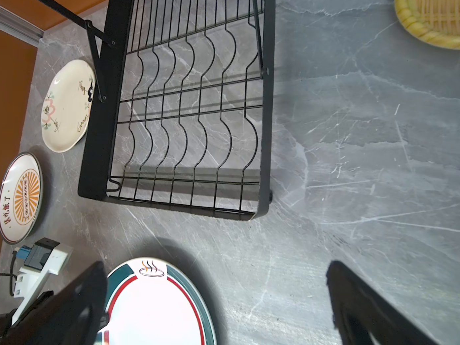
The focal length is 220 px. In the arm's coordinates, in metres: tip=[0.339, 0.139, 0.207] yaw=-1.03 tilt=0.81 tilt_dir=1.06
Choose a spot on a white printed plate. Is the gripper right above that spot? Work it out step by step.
White printed plate: pixel (156, 309)
Spot straight below the gripper: (294, 226)
Offset right in the image ≈ -0.206 m
Offset up in the image ≈ -0.123 m
Image right, in the arm's axes = (cos(yaw), sin(yaw)) = (cos(-1.03), sin(-1.03)) = (0.515, -0.857)
Image up, in the arm's axes = (-sin(yaw), cos(yaw)) = (0.857, 0.515)
Move = offset right × image right + offset up × image up = -0.206 × (0.515, -0.857) + (-0.123) × (0.857, 0.515) = (-0.212, 0.113) m
Goal = tip + move = (0.339, 0.139) + (-0.212, 0.113) = (0.127, 0.252) m
Length of the move = √((-0.212)² + 0.113²) = 0.240 m
Lined up (within 0.02 m)? 0.240 ≥ 0.02, so no
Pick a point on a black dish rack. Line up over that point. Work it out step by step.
Black dish rack: pixel (178, 140)
Spot straight below the gripper: (294, 226)
Offset right in the image ≈ -0.173 m
Offset up in the image ≈ 0.117 m
Image right, in the arm's axes = (cos(yaw), sin(yaw)) = (cos(-1.03), sin(-1.03)) = (0.515, -0.857)
Image up, in the arm's axes = (-sin(yaw), cos(yaw)) = (0.857, 0.515)
Move = offset right × image right + offset up × image up = -0.173 × (0.515, -0.857) + 0.117 × (0.857, 0.515) = (0.011, 0.209) m
Goal = tip + move = (0.339, 0.139) + (0.011, 0.209) = (0.350, 0.348) m
Length of the move = √(0.011² + 0.209²) = 0.209 m
Already lined up (within 0.02 m)? 0.209 ≥ 0.02, so no
